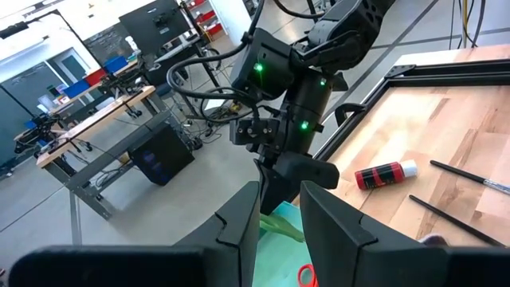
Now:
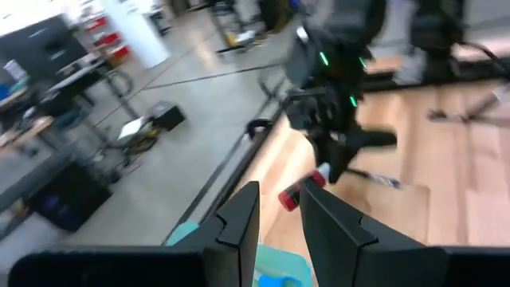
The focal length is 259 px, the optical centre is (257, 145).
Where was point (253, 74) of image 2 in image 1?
hidden
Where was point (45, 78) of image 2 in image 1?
[152, 51]
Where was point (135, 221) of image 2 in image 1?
[211, 186]
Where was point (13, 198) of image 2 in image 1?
[122, 150]
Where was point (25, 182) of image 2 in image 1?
[132, 138]
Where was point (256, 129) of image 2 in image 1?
[346, 113]
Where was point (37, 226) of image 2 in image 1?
[136, 176]
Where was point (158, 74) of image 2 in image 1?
hidden
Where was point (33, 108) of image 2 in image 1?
[141, 78]
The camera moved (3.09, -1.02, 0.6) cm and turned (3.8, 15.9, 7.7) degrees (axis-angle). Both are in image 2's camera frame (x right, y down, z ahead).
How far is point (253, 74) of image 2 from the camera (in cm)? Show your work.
In image 1: hidden, so can't triangulate
Estimated depth ≈ 348.3 cm
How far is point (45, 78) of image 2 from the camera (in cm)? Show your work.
In image 1: (152, 51)
Lens distortion: small
With the camera's turn undone = (152, 51) rotated by (-3.8, -15.9, -7.7) degrees = (45, 77)
Shift in y = 77 − 78 = -1 px, too small to triangulate
Estimated depth ≈ 256.2 cm
